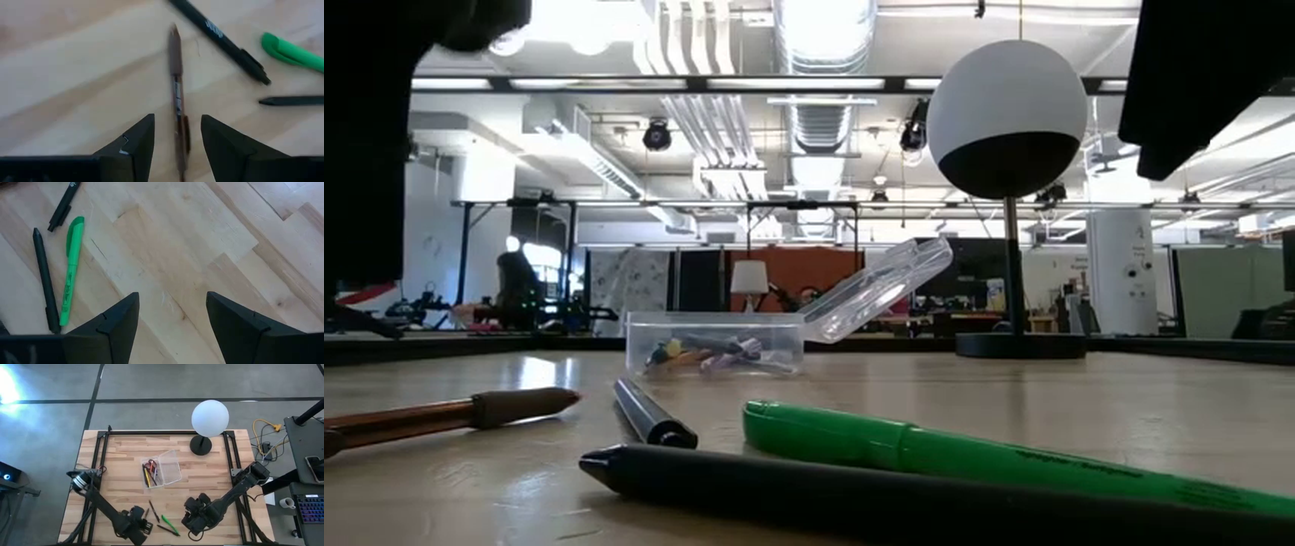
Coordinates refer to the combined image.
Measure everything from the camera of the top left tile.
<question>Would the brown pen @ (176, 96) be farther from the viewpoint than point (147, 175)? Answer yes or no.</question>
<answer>Yes.</answer>
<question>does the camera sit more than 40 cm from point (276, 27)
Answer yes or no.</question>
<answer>No.</answer>
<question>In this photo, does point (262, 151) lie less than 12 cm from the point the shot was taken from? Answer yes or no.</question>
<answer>Yes.</answer>
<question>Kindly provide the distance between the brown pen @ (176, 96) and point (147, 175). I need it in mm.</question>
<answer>75 mm.</answer>
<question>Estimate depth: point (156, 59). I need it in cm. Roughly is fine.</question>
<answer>14 cm.</answer>
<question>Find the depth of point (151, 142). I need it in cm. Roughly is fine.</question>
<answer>9 cm.</answer>
